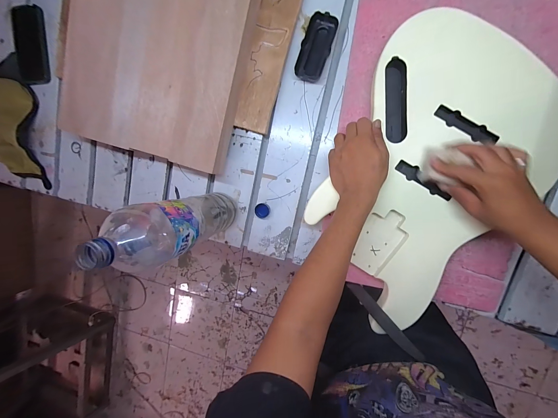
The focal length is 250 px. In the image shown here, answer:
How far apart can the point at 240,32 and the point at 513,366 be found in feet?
5.874

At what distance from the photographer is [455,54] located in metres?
0.382

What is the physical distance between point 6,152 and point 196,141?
51.4cm

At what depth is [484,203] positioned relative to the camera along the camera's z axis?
1.162 ft

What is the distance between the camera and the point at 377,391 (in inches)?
11.82

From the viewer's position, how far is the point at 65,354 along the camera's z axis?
1494 millimetres

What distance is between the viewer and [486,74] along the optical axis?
1.247 ft

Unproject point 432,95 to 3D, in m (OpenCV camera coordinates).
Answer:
(0.249, -0.183, 0.399)

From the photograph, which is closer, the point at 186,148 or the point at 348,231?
the point at 348,231

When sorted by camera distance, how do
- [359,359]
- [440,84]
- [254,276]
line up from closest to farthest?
1. [440,84]
2. [359,359]
3. [254,276]

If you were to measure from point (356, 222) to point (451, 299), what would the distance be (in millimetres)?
276

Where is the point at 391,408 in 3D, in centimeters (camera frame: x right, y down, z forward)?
(13.1, 23.3, 28.8)

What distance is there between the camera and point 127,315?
5.355 feet

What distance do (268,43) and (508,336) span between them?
162.3 centimetres

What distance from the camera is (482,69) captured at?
0.380m

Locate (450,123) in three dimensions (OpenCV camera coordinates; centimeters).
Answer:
(27.5, -13.7, 39.6)

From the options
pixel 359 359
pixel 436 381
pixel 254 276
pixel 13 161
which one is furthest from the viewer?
pixel 254 276

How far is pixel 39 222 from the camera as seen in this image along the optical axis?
1.638 metres

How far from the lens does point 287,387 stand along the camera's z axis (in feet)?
0.850

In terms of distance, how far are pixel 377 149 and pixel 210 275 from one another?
131.0cm

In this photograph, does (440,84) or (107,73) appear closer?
(440,84)

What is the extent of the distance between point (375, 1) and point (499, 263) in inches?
20.35

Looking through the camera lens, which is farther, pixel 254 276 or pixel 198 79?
pixel 254 276
